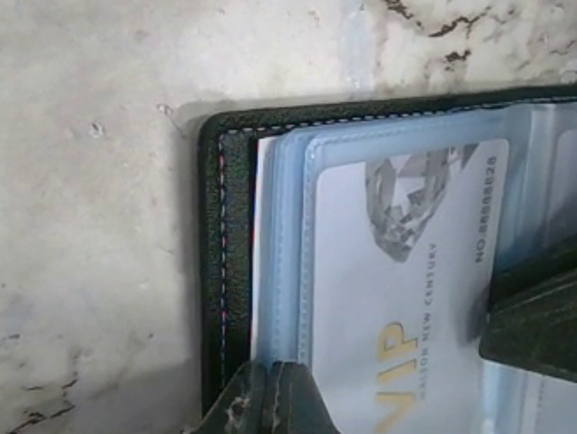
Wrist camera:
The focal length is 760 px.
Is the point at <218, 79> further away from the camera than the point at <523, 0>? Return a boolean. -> False
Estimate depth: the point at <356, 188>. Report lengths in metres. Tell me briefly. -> 0.150 meters, roughly.
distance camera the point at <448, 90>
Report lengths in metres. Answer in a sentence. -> The depth is 0.166 meters.
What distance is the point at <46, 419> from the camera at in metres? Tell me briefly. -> Roughly 0.134 meters from the viewpoint.
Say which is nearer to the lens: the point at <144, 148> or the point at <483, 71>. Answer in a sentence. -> The nearer one is the point at <144, 148>.
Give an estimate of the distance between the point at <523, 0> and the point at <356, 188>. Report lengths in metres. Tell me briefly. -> About 0.061 meters apart.
